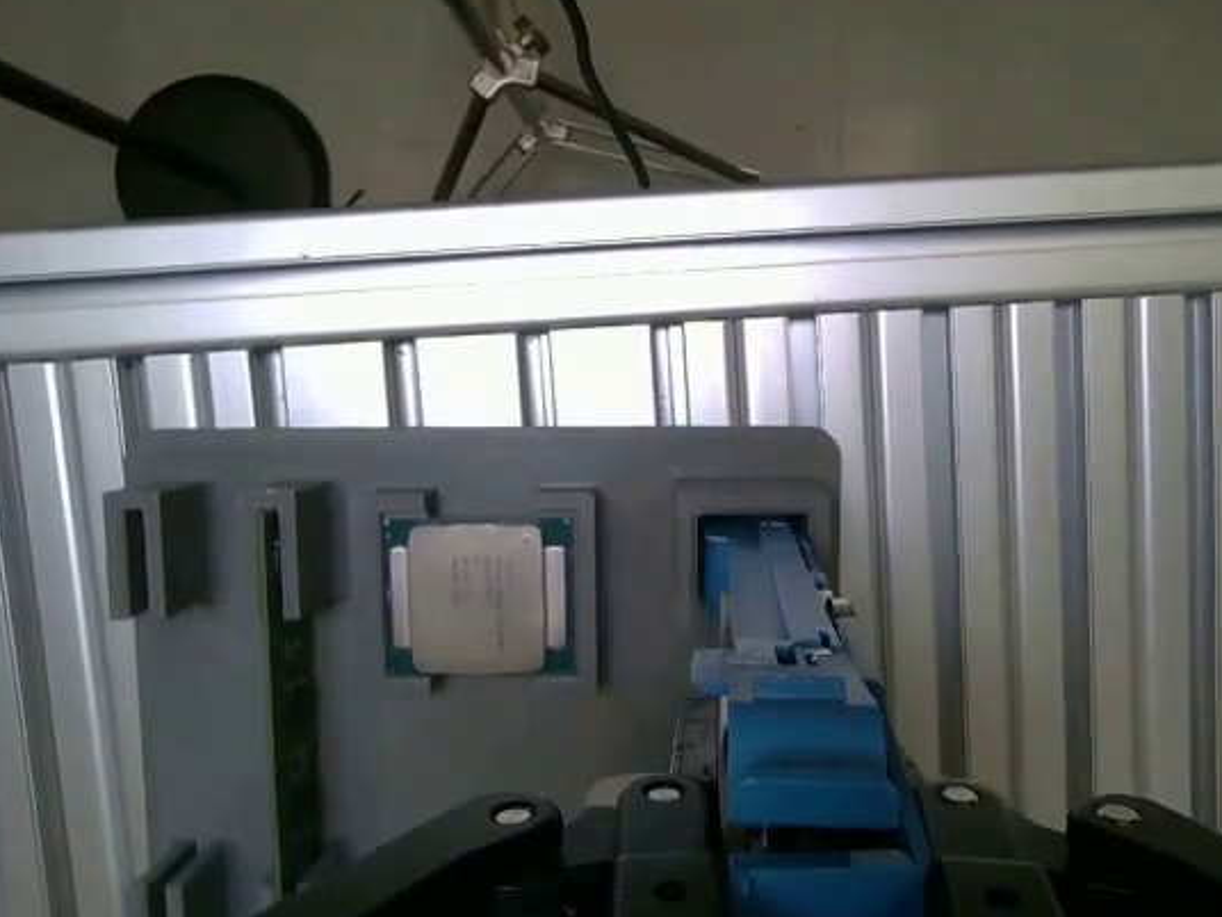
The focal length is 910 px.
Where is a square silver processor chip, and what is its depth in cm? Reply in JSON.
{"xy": [473, 575], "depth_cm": 25.1}
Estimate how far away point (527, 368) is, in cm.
26.8
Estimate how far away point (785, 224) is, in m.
0.267
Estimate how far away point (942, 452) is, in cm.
27.3
